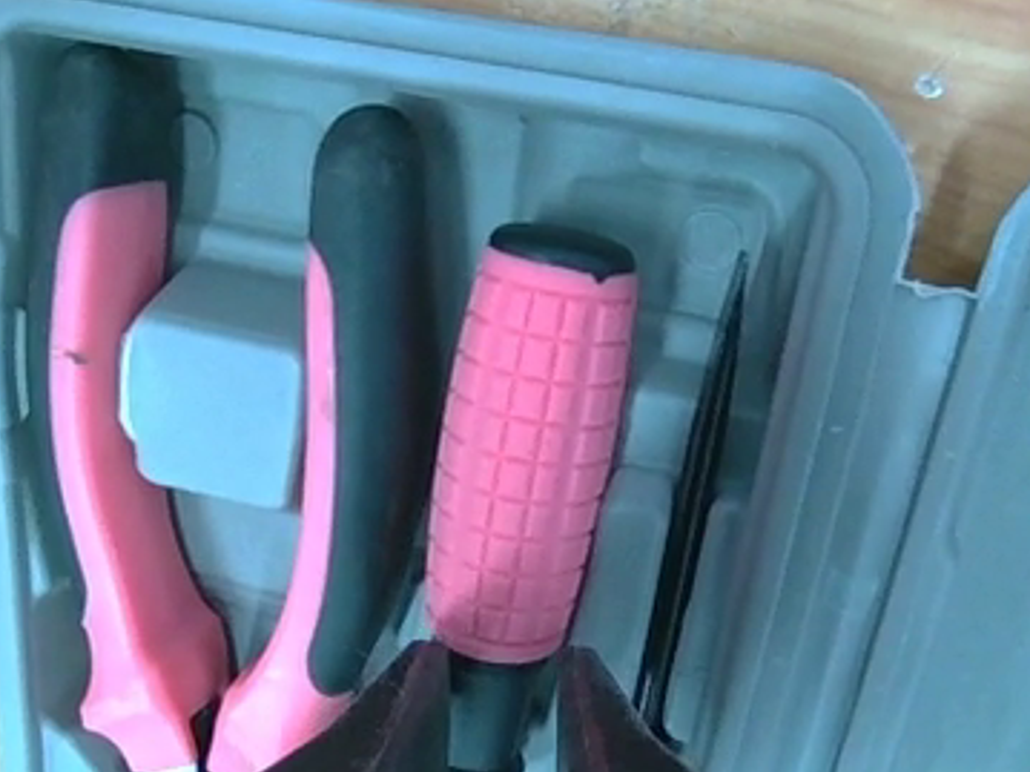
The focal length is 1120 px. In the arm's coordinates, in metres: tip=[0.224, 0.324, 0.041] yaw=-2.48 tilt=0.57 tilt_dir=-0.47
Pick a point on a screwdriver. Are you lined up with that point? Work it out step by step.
Screwdriver: pixel (532, 452)
Going straight down, the gripper lands at: (500, 675)
Error right in the image ≈ 0.005 m
Error up in the image ≈ 0.032 m
Image right, in the arm's axes = (cos(yaw), sin(yaw)) = (cos(-2.48), sin(-2.48)) = (-0.789, -0.614)
Image up, in the arm's axes = (-sin(yaw), cos(yaw)) = (0.614, -0.789)
Move = error right × image right + error up × image up = 0.005 × (-0.789, -0.614) + 0.032 × (0.614, -0.789) = (0.016, -0.028) m
New position = tip + move = (0.224, 0.324) + (0.016, -0.028) = (0.240, 0.296) m
Length of the move = √(0.016² + (-0.028)²) = 0.032 m
Lined up (within 0.02 m)? 0.032 ≥ 0.02, so no
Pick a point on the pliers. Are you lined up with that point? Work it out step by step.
Pliers: pixel (113, 509)
Going straight down, the gripper lands at: (500, 675)
Error right in the image ≈ -0.061 m
Error up in the image ≈ 0.017 m
Image right, in the arm's axes = (cos(yaw), sin(yaw)) = (cos(-2.48), sin(-2.48)) = (-0.789, -0.614)
Image up, in the arm's axes = (-sin(yaw), cos(yaw)) = (0.614, -0.789)
Move = error right × image right + error up × image up = -0.061 × (-0.789, -0.614) + 0.017 × (0.614, -0.789) = (0.059, 0.024) m
New position = tip + move = (0.224, 0.324) + (0.059, 0.024) = (0.283, 0.348) m
Length of the move = √(0.059² + 0.024²) = 0.064 m
Lined up (within 0.02 m)? 0.064 ≥ 0.02, so no
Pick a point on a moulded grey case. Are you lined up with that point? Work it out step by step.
Moulded grey case: pixel (844, 193)
Going straight down, the gripper lands at: (500, 675)
Error right in the image ≈ 0.039 m
Error up in the image ≈ 0.063 m
Image right, in the arm's axes = (cos(yaw), sin(yaw)) = (cos(-2.48), sin(-2.48)) = (-0.789, -0.614)
Image up, in the arm's axes = (-sin(yaw), cos(yaw)) = (0.614, -0.789)
Move = error right × image right + error up × image up = 0.039 × (-0.789, -0.614) + 0.063 × (0.614, -0.789) = (0.008, -0.074) m
New position = tip + move = (0.224, 0.324) + (0.008, -0.074) = (0.232, 0.250) m
Length of the move = √(0.008² + (-0.074)²) = 0.074 m
Lined up (within 0.02 m)? 0.074 ≥ 0.02, so no
